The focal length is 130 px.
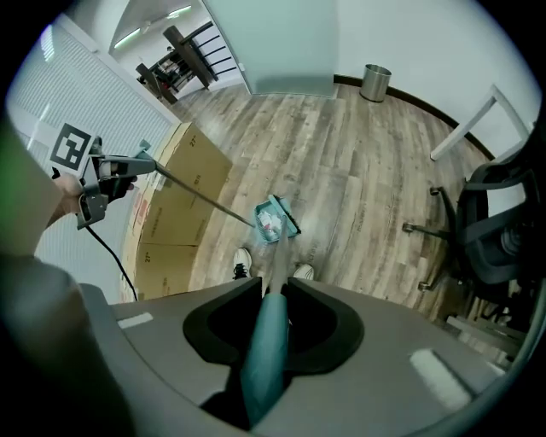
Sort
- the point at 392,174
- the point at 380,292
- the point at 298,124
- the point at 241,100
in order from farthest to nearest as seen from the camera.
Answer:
the point at 241,100 > the point at 298,124 > the point at 392,174 > the point at 380,292

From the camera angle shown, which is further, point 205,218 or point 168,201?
point 205,218

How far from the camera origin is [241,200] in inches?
34.17

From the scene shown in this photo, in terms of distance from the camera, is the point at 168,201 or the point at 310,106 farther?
the point at 310,106

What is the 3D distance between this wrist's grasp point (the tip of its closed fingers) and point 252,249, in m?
0.700

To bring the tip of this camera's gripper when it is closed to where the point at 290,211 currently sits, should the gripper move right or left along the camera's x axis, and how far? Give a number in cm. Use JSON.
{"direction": "right", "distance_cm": 9.7}

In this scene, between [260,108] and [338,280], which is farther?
[260,108]

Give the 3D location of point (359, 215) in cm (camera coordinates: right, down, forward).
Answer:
(48.1, 0.3, 65.9)

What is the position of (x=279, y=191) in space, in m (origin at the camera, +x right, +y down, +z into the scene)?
(0.025, -0.149, 0.809)

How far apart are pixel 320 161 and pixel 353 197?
31.2 cm

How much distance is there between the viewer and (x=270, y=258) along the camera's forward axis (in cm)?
73.5

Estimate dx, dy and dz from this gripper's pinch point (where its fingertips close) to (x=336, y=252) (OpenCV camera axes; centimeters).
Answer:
(34.3, 15.2, 54.7)

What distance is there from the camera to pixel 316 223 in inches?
28.06

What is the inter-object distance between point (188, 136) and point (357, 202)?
100.8 cm

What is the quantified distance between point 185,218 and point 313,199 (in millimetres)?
793

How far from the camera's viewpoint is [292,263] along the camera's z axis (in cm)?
69.9

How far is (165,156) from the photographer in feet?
1.692

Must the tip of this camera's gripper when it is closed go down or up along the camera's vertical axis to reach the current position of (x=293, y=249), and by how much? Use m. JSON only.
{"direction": "down", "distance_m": 0.144}

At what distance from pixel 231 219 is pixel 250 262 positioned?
0.315 metres

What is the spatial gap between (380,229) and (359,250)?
0.176 metres

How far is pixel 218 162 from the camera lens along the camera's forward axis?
813 millimetres

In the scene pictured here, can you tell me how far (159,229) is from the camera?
55.5 cm

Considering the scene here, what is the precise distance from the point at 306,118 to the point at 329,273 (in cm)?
113.6

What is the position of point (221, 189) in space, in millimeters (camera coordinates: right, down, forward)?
(-411, -198, 926)

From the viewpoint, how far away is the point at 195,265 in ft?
2.803

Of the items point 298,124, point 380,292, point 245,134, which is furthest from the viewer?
point 245,134

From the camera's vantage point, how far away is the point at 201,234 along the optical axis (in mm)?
864
